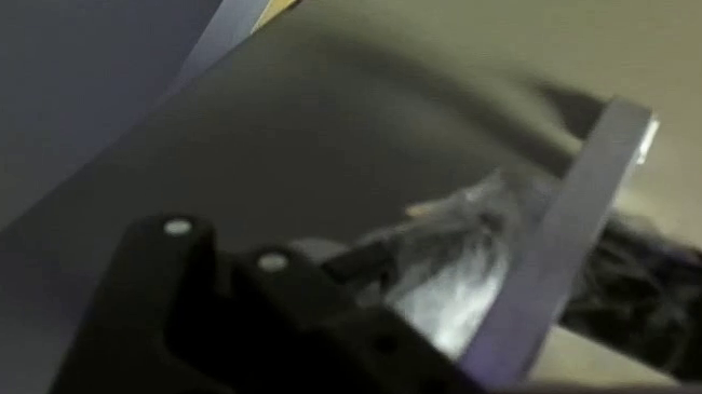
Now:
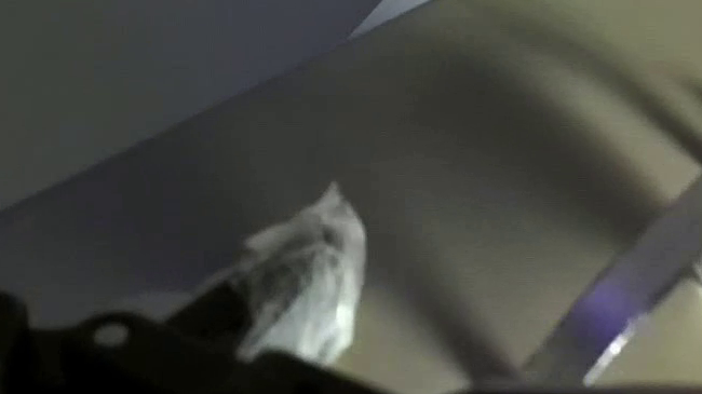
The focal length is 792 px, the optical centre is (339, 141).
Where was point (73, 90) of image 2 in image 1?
out of view
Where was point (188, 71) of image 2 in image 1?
[24, 120]
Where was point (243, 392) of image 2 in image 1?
on the gripper
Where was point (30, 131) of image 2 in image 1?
out of view
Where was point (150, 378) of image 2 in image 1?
on the gripper
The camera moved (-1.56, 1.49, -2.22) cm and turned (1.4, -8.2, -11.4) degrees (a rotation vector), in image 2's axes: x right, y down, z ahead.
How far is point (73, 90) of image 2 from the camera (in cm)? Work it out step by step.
Match in image 1: out of view, so can't triangulate
Estimated depth ≈ 55.3 cm
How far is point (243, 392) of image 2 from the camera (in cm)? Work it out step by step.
Match in image 1: it moves with the camera, so can't triangulate
Estimated depth ≈ 8.7 cm
